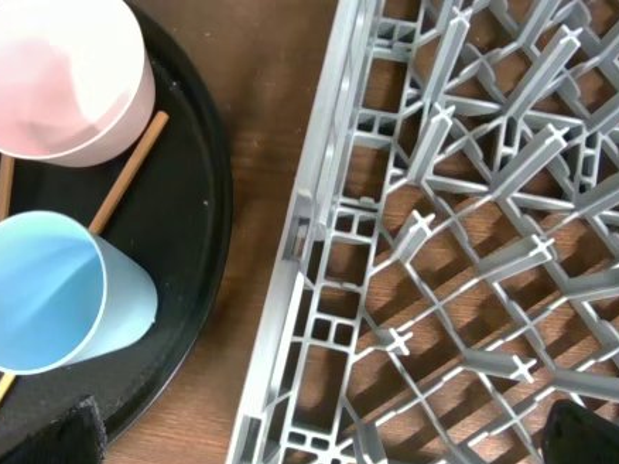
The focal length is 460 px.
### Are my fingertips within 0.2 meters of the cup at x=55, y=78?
No

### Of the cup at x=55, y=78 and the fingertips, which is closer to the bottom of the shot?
The fingertips

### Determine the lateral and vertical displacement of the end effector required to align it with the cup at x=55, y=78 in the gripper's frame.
Left: 0.187 meters and up: 0.050 meters

